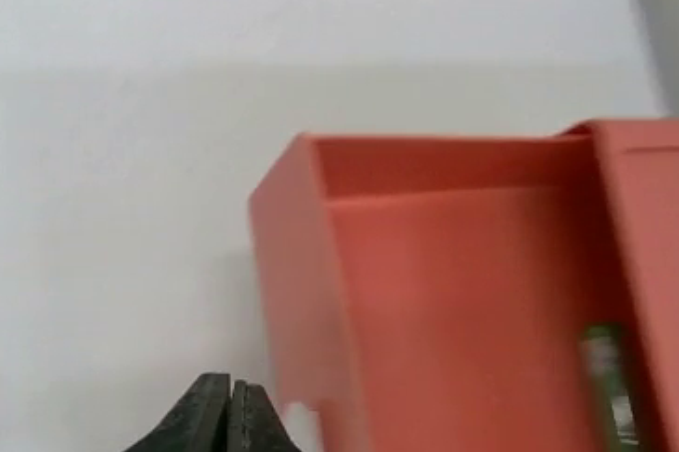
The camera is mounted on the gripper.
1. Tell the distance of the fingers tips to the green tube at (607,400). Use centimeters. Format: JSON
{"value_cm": 21.0}
